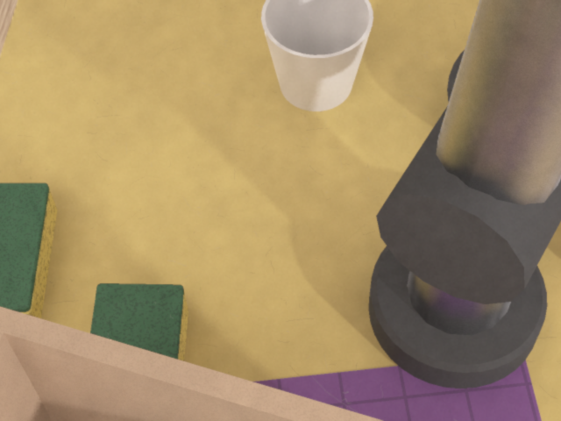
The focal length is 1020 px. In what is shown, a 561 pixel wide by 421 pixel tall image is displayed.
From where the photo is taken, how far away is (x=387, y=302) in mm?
713

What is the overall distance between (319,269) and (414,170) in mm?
201

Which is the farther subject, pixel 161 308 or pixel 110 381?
pixel 161 308

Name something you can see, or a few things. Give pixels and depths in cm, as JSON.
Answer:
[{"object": "cup", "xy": [316, 37], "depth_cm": 86.4}]

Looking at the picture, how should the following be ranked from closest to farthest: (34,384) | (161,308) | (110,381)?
(110,381)
(34,384)
(161,308)

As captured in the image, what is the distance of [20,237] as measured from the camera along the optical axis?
74.6 centimetres

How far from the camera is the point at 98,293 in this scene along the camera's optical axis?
716 mm

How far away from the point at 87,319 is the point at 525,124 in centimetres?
38.3

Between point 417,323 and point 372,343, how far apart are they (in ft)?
0.150

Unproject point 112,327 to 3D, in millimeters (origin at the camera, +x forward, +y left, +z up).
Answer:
(702, 115, -80)

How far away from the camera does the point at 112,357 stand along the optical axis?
491 mm

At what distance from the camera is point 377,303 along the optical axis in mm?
713

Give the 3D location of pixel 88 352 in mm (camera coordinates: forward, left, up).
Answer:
(493, 93, -68)

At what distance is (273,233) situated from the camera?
0.786m

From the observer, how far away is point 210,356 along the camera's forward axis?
2.399 feet

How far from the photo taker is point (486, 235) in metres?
0.556

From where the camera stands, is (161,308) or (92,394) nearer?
(92,394)

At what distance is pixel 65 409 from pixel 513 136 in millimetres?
285
